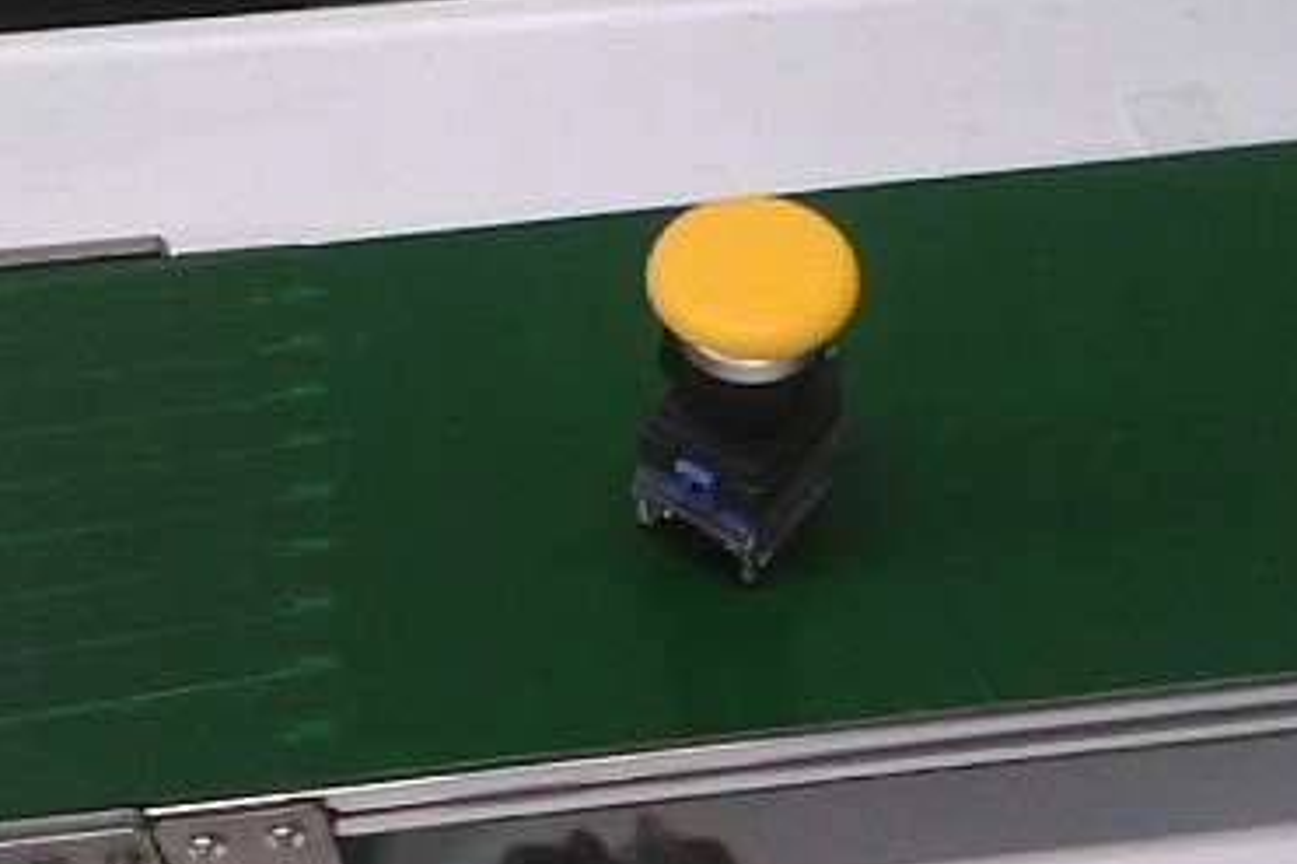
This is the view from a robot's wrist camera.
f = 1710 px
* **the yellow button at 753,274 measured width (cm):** 4
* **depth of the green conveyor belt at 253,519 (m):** 0.37
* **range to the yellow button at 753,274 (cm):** 30
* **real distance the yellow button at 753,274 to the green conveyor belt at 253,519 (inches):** 5
